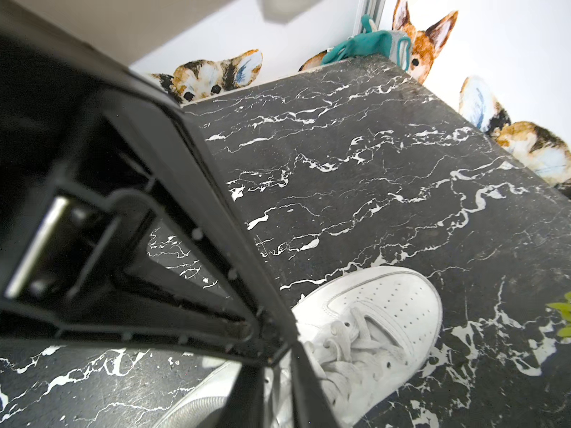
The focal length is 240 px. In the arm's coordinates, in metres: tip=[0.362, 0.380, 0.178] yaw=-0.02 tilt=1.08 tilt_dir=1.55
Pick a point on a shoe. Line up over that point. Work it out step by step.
Shoe: at (369, 318)
Where the gripper would land: (279, 353)
Error right in the picture ≈ 0.072 m
Error up in the picture ≈ 0.035 m
Picture right, in the arm's axes = (cos(yaw), sin(yaw)) = (cos(-0.02), sin(-0.02)) = (1.000, -0.020)
Picture up, in the arm's axes = (-sin(yaw), cos(yaw)) = (0.020, 1.000)
Move = error right × picture right + error up × picture up = 0.072 × (1.000, -0.020) + 0.035 × (0.020, 1.000) = (0.073, 0.034) m
Target = tip + move = (0.362, 0.380) + (0.073, 0.034) = (0.435, 0.414) m
Length of the move = √(0.073² + 0.034²) = 0.081 m
Already lined up (within 0.02 m)? 0.081 ≥ 0.02, so no
